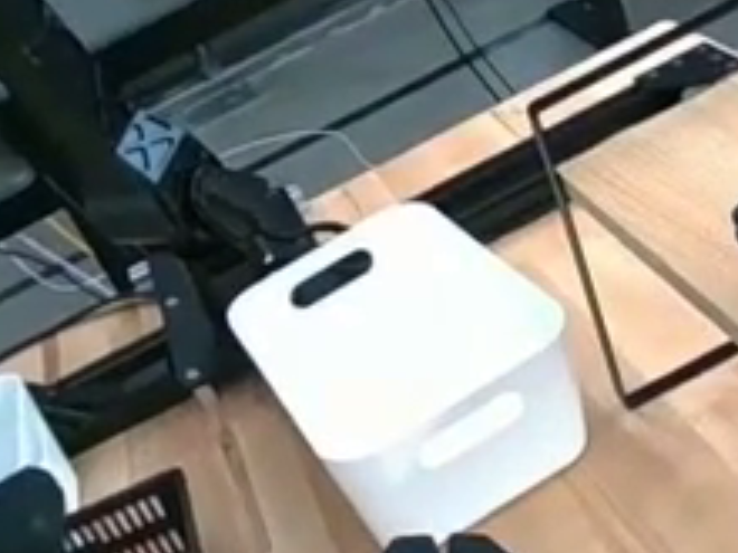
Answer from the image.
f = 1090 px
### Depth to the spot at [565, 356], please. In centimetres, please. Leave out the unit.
52.3

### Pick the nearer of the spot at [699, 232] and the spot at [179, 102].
spot at [699, 232]

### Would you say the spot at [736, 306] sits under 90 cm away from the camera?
Yes.

